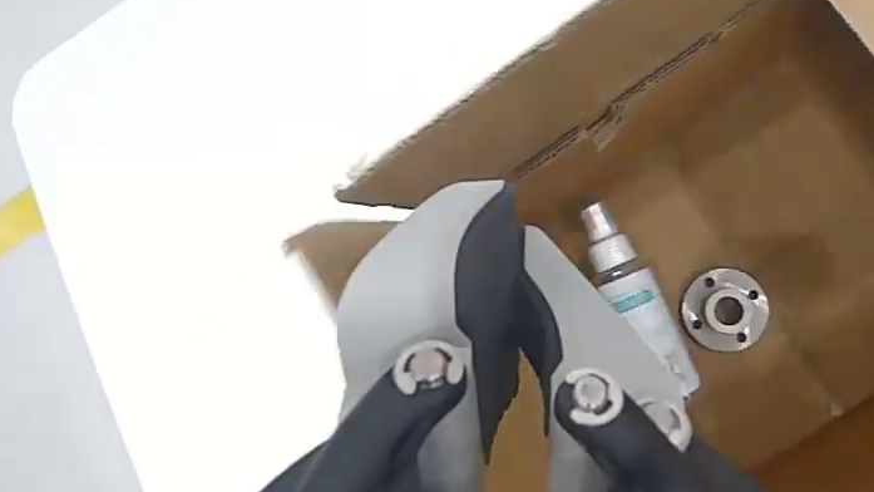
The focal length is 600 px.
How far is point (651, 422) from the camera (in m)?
0.092
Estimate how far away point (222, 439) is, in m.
0.459
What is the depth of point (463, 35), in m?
0.438
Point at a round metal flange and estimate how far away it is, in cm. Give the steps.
Position in the image: (724, 308)
Opposite edges: (725, 267), (725, 350)
Size in the image = 350 - 267 = 83 px
Real size: about 5.6 cm
Depth = focal length * real size / size in the image = 600 * 5.6 / 83 = 40.5 cm
